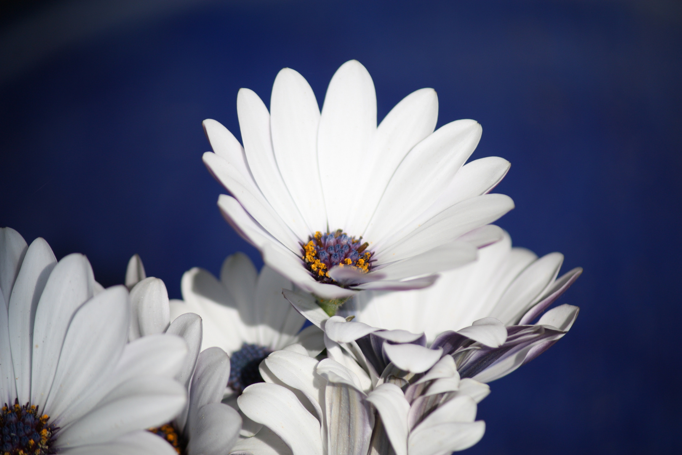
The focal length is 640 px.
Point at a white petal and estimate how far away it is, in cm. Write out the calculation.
Position in the image: (344, 137)
Opposite edges: (333, 229), (354, 60)
Apparent span = sqrt((354 - 333)^2 + (229 - 60)^2) = 170 px
Physical span ≈ 3.2 cm
Depth = focal length * physical span / apparent span = 640 * 3.2 / 170 = 12.0 cm
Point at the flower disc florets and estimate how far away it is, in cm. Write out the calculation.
Position in the image: (335, 254)
Opposite edges: (303, 256), (371, 253)
Apparent span = sqrt((371 - 303)^2 + (256 - 253)^2) = 68 px
Physical span ≈ 1.3 cm
Depth = focal length * physical span / apparent span = 640 * 1.3 / 68 = 12.2 cm
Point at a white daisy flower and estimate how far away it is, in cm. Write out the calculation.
Position in the image: (354, 186)
Opposite edges: (204, 155), (504, 212)
Apparent span = sqrt((504 - 204)^2 + (212 - 155)^2) = 305 px
Physical span ≈ 5.5 cm
Depth = focal length * physical span / apparent span = 640 * 5.5 / 305 = 11.5 cm
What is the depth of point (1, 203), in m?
0.151
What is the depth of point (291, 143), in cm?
11.8
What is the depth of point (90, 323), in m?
0.091
